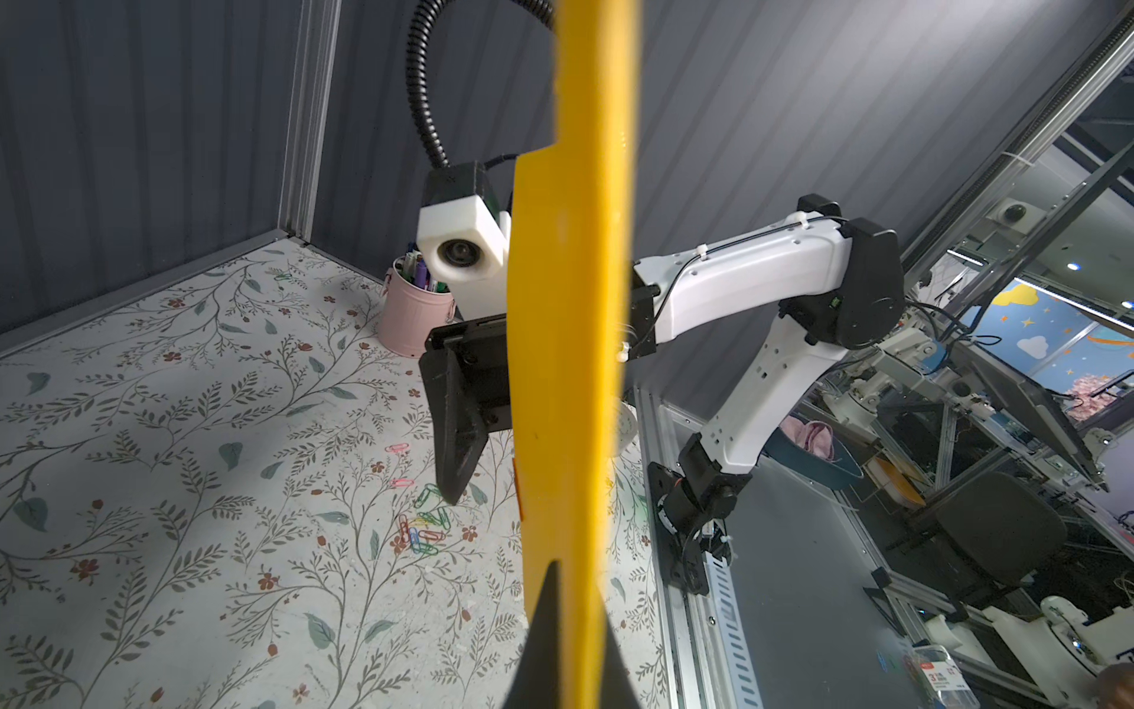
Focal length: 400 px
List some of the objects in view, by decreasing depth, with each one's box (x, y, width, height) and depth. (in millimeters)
- black chair: [886, 472, 181, 135], 1966 mm
- blue bin: [762, 427, 101, 63], 904 mm
- computer monitor: [950, 340, 148, 141], 636 mm
- pink pen holder: [374, 268, 81, 90], 573 mm

